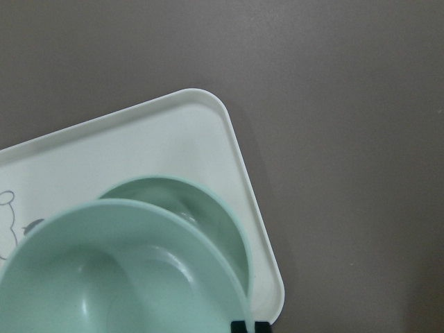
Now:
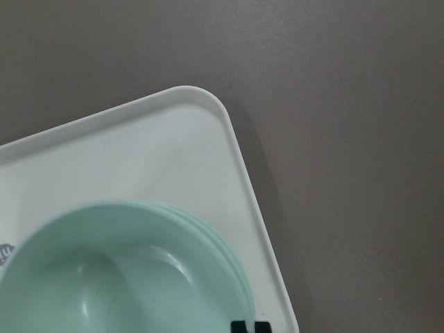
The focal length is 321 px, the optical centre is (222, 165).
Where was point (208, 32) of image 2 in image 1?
[211, 43]
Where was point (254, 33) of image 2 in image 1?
[250, 44]
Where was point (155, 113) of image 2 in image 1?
[166, 111]
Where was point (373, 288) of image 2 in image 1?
[346, 256]
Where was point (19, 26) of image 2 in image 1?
[51, 37]
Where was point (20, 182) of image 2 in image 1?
[54, 168]
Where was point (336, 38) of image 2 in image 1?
[318, 49]
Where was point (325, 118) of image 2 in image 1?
[308, 115]
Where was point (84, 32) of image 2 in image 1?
[107, 43]
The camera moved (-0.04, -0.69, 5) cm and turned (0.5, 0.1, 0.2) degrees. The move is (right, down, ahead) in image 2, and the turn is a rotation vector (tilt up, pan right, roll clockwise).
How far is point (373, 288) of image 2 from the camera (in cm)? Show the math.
In image 1: (346, 256)
Lens distortion: small
Without the rotation = (346, 256) rotated by (-0.5, -0.1, -0.2) degrees = (346, 259)
Parallax in y = 259 - 288 = -29 px
Pixels from centre = 259 - 165 = 94 px
Depth = (focal length · move down - pixels from centre · move ahead) / parallax = (321 · (-0.69) - 94 · 5) / (-29) = (-221.49 - 470) / (-29) = -691.49 / (-29) = 23.8 cm
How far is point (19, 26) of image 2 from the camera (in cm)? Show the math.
In image 1: (51, 37)
Lens distortion: small
Without the rotation = (51, 37) rotated by (-0.5, -0.1, -0.2) degrees = (50, 41)
Parallax in x = 50 - 19 = 31 px
Pixels from centre = 50 - 222 = -172 px
Depth = (focal length · move right - pixels from centre · move ahead) / parallax = (321 · (-0.04) - (-172) · 5) / 31 = (-12.84 - (-860)) / 31 = 847.16 / 31 = 27.3 cm
